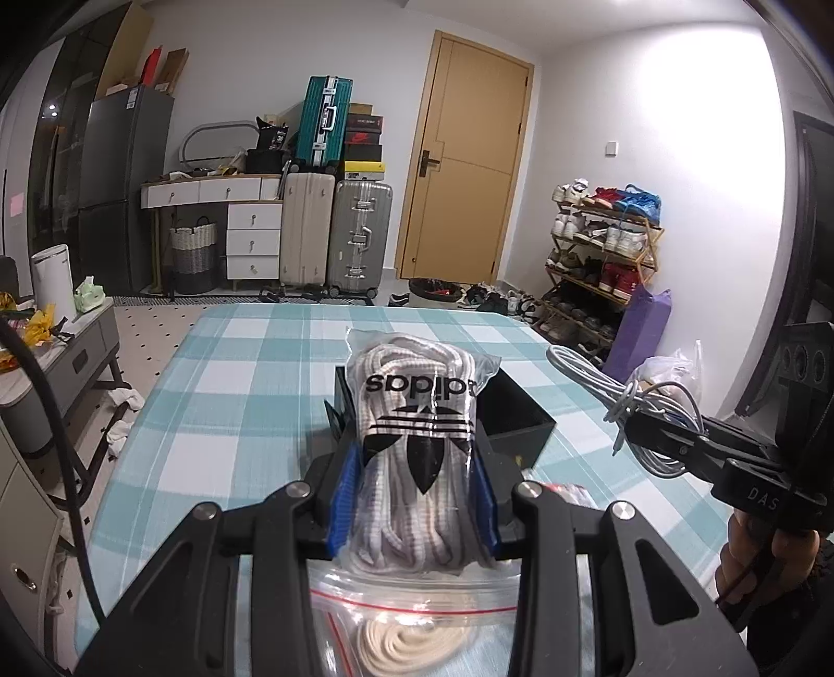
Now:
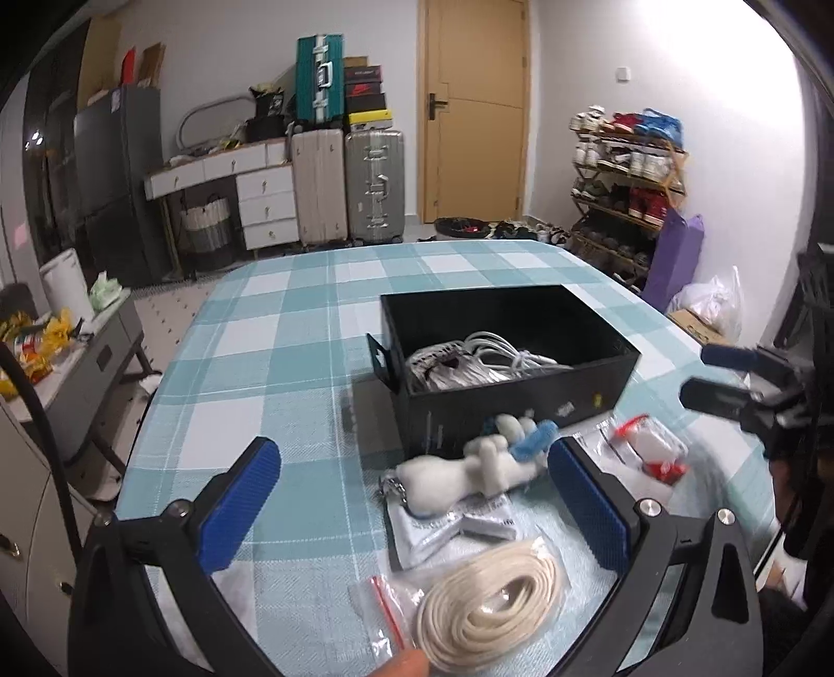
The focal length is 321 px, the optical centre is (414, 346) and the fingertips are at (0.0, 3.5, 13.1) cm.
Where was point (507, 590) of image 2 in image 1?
[432, 617]
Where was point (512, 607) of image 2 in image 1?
[435, 630]
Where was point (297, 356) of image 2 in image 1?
[269, 406]
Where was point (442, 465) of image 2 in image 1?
[379, 513]
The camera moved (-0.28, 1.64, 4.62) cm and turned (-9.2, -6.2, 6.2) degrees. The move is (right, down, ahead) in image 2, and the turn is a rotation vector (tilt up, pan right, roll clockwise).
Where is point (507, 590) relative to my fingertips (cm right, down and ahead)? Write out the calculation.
Same point in image 1: (432, 617)
Lens distortion: too large to triangulate
Estimated depth ≈ 12.7 cm
Right of the camera ≈ 4.9 cm
Down from the camera ≈ 12.9 cm
Offset = (right, down, depth) - fingertips = (4.9, 12.9, 12.7) - (0.0, 3.5, 13.1) = (4.9, 9.4, -0.4) cm
If I closed now, would that point be between the fingertips? no
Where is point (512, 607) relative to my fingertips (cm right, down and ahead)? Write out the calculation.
Same point in image 1: (435, 630)
Lens distortion: too large to triangulate
Estimated depth ≈ 11.2 cm
Right of the camera ≈ 4.8 cm
Down from the camera ≈ 12.8 cm
Offset = (right, down, depth) - fingertips = (4.8, 12.8, 11.2) - (0.0, 3.5, 13.1) = (4.8, 9.3, -1.9) cm
If I closed now, would that point be between the fingertips? no
